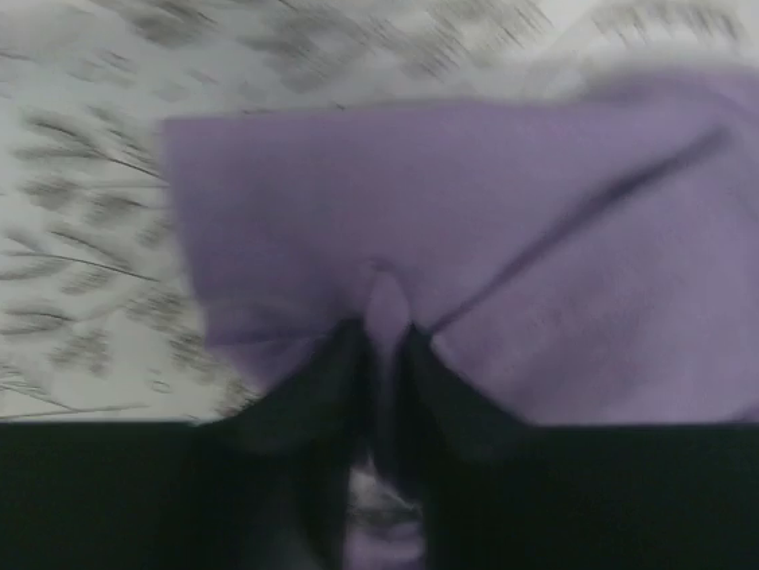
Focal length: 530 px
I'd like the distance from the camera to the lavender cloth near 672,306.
~150 millimetres.
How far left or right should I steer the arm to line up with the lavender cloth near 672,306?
Right by 83 millimetres.
